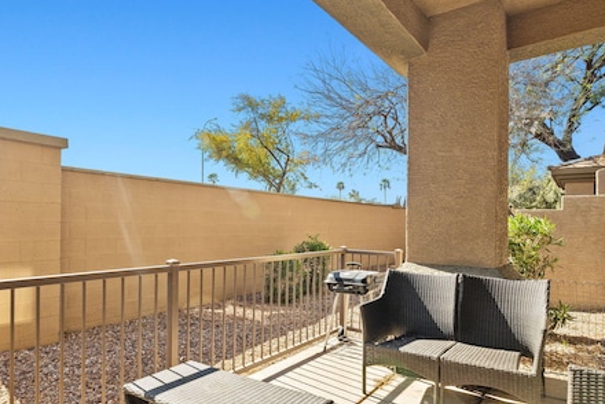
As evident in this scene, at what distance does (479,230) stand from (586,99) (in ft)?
36.0

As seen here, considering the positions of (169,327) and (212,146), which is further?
(212,146)

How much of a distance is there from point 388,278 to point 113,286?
397cm

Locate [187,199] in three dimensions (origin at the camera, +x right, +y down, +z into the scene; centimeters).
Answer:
(-196, -2, 662)

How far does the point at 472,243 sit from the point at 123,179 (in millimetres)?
4589

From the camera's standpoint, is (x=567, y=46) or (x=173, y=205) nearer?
(x=567, y=46)

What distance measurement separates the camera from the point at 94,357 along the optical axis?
4.12 metres

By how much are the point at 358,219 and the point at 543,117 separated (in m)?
5.41

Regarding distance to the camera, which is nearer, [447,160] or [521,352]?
[521,352]

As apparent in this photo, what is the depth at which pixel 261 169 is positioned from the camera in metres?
16.5

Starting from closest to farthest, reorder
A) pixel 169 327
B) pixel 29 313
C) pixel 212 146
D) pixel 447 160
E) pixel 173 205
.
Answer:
pixel 169 327, pixel 447 160, pixel 29 313, pixel 173 205, pixel 212 146

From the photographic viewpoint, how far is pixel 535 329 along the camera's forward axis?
2857 millimetres

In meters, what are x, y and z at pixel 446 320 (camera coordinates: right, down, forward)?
(1.12, 0.95, 3.22)

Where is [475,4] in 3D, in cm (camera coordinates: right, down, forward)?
(140, -161, 359)

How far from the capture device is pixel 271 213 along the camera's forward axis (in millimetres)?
8539

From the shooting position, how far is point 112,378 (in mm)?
3754

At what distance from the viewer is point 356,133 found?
1098 centimetres

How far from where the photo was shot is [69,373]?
3.68 meters

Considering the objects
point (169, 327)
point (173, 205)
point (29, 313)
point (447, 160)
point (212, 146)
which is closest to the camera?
point (169, 327)

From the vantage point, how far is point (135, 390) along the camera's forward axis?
182 cm

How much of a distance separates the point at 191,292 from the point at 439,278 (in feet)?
14.4

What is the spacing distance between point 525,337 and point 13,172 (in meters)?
5.11

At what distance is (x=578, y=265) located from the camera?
7.42 m
